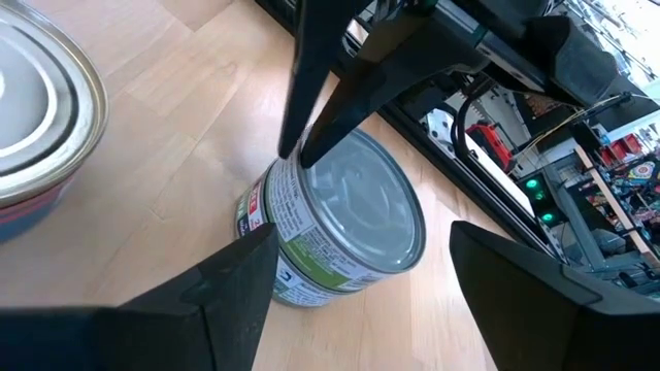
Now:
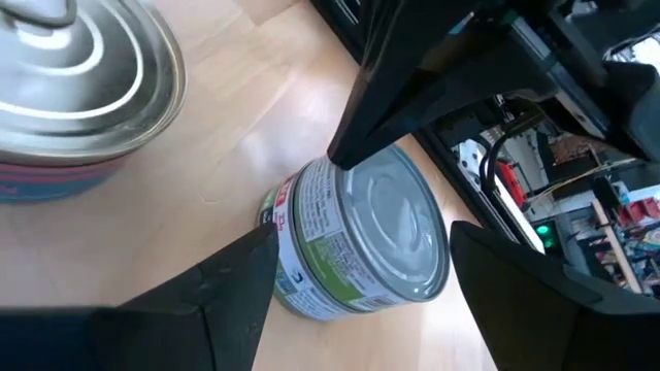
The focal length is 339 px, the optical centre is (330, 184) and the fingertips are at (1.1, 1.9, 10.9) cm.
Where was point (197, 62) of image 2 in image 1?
[131, 79]
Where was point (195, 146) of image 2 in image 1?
[141, 166]
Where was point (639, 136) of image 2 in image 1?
[566, 84]
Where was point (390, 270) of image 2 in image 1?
[369, 250]
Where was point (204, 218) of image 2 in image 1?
[163, 237]
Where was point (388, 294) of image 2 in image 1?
[371, 273]
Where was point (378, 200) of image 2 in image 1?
[348, 188]
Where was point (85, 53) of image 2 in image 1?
out of view
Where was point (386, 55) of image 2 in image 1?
[304, 44]
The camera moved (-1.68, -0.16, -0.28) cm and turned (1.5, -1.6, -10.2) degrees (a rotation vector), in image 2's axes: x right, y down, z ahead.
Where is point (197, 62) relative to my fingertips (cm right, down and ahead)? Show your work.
Same point in image 1: (131, 79)
Lens distortion: small
Corrected for the turn = (131, 79) rotated by (-1.5, 1.6, 10.2) degrees = (165, 58)
Parallax in x = 165 − 197 = -32 px
Pixels from centre = 165 − 330 = -165 px
Depth = (focal length × move right − pixels from centre × move ahead) ÷ parallax = (339 × (-1.68) − (-165) × (-0.28)) ÷ (-32) = (-569.52 − 46.2) ÷ (-32) = -615.72 ÷ (-32) = 19.2 cm
Right of the camera = (x − centre x) × depth ÷ focal length = (197 − 330) × 19.2 ÷ 339 = -7.5 cm
Down from the camera = (y − centre y) × depth ÷ focal length = (62 − 184) × 19.2 ÷ 339 = -6.9 cm
Offset = (right, down, depth) − fingertips = (-7.5, -6.9, 19.2) − (1.1, 1.9, 10.9) = (-8.6, -8.8, 8.3) cm
Between the fingers? no
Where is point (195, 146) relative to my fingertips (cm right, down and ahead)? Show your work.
Same point in image 1: (141, 166)
Lens distortion: small
Corrected for the turn = (141, 166) rotated by (-1.5, 1.6, 10.2) degrees = (159, 143)
Parallax in x = 159 − 195 = -36 px
Pixels from centre = 159 − 330 = -171 px
Depth = (focal length × move right − pixels from centre × move ahead) ÷ parallax = (339 × (-1.68) − (-171) × (-0.28)) ÷ (-36) = (-569.52 − 47.88) ÷ (-36) = -617.4 ÷ (-36) = 17.1 cm
Right of the camera = (x − centre x) × depth ÷ focal length = (195 − 330) × 17.1 ÷ 339 = -6.8 cm
Down from the camera = (y − centre y) × depth ÷ focal length = (146 − 184) × 17.1 ÷ 339 = -1.9 cm
Offset = (right, down, depth) − fingertips = (-6.8, -1.9, 17.1) − (1.1, 1.9, 10.9) = (-7.9, -3.8, 6.2) cm
Between the fingers? no
